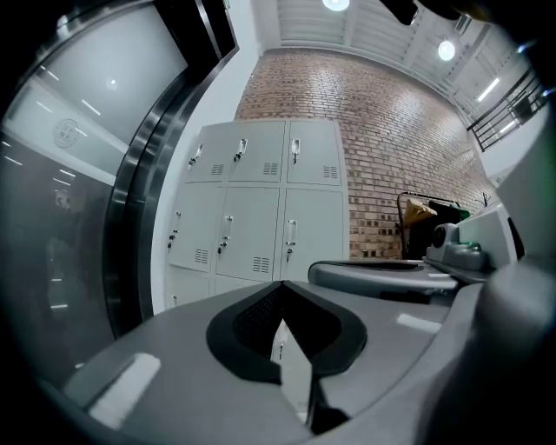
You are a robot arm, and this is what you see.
| the surface at (301,226) to the lockers located at (251,209) dist (inches) | 9 |
| range to the surface at (383,157) (inches) | 40 |
| range to the lockers located at (251,209) (inches) | 23 |
| distant one of the surface at (291,266), the surface at (320,114) | surface at (320,114) |
| lens-to-surface at (301,226) distance (inches) | 22 |
| true distance the surface at (383,157) to the surface at (320,114) (inches) | 32 |
